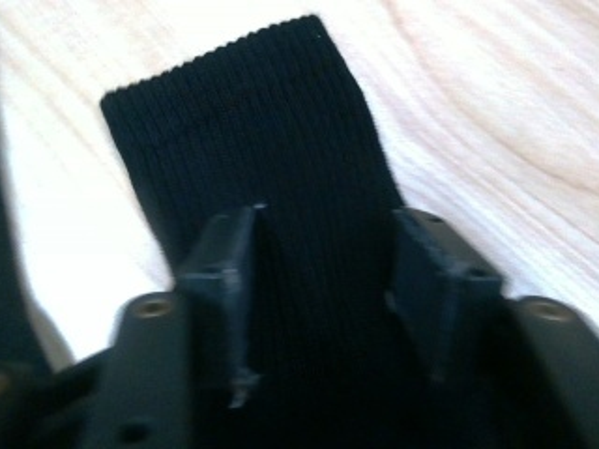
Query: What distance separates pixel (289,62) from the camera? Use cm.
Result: 10.8
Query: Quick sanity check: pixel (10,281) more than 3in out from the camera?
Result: yes
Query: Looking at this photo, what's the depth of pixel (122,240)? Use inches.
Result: 4.4
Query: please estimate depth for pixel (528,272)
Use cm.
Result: 11.4
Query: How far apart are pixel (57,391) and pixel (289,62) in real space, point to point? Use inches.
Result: 3.6
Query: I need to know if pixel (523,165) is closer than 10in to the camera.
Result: yes
